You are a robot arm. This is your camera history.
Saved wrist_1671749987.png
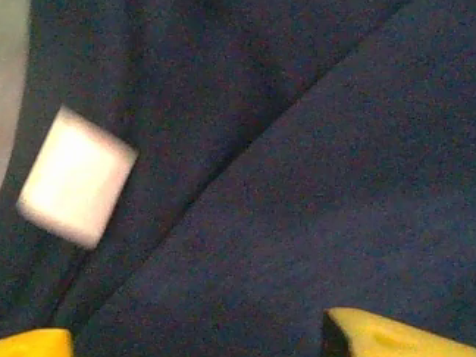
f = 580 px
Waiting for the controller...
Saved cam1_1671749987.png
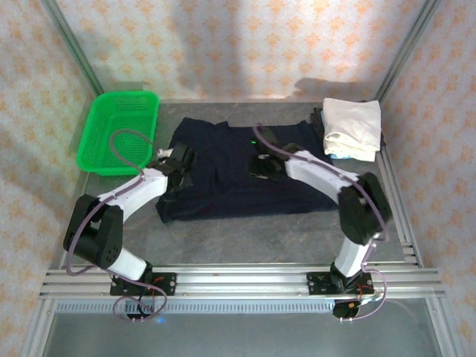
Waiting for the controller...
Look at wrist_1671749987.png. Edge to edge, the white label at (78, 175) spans 1 inch.
